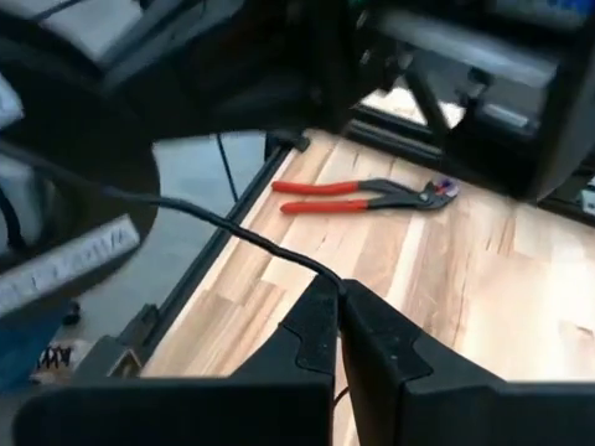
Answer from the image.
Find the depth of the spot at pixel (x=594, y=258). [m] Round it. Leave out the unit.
0.50
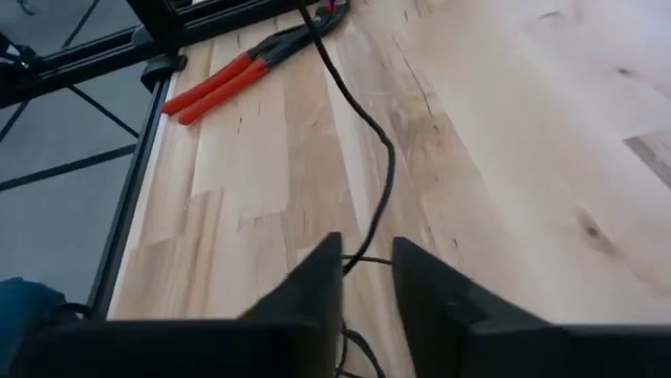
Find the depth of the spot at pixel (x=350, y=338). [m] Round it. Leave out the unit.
0.19
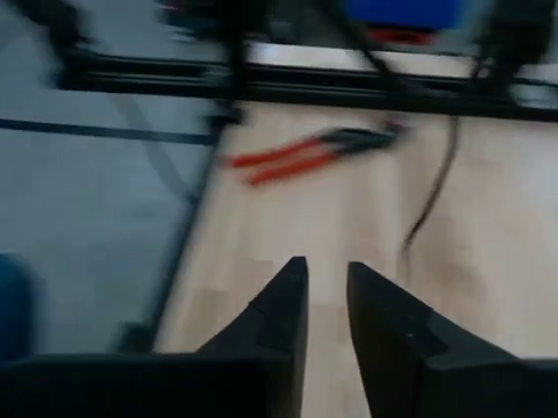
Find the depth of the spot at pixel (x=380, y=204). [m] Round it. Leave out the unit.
0.40
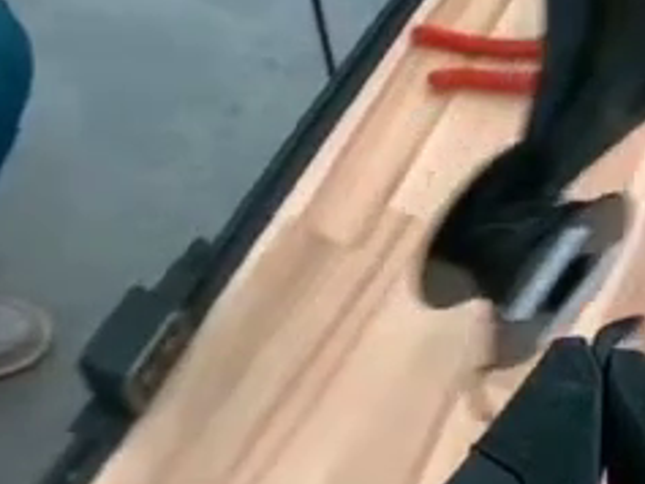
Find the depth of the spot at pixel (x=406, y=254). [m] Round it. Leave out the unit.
0.52
